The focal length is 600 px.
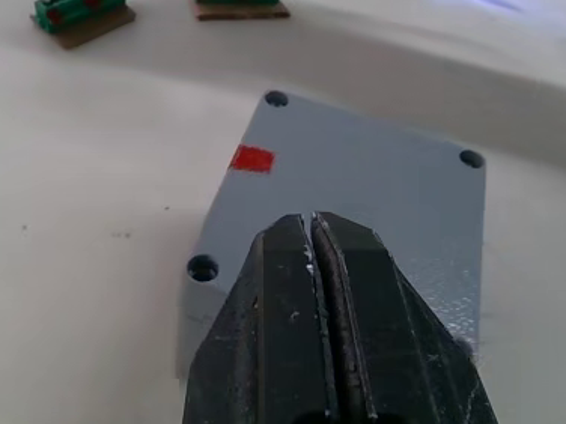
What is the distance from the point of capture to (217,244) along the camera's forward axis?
0.146 m

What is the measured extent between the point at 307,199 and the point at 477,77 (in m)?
0.189

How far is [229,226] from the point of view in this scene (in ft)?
0.493

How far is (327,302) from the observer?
0.073 metres

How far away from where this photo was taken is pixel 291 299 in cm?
7.1

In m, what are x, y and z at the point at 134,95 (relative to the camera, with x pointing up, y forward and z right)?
(0.051, 0.253, -0.065)

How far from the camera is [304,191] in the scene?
0.530 ft

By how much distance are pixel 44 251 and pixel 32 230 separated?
0.010 m

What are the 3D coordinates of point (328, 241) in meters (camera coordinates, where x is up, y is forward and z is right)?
(-0.004, 0.081, 0.006)

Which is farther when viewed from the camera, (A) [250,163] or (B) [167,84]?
(B) [167,84]

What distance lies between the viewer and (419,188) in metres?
0.168

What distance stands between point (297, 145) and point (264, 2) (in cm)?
16.1

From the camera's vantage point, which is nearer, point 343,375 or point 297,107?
point 343,375

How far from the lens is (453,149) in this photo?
18.1cm

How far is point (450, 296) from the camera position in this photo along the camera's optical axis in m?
0.147

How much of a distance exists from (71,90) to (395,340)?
0.219 meters

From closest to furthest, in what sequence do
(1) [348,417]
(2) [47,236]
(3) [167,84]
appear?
(1) [348,417] → (2) [47,236] → (3) [167,84]

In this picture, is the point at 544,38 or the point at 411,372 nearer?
the point at 411,372

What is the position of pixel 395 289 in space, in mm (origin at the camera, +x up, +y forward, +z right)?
(-9, 71, 13)

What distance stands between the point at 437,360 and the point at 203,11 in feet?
0.862

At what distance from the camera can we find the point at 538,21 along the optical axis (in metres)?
0.359

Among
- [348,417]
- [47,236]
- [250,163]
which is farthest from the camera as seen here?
[47,236]
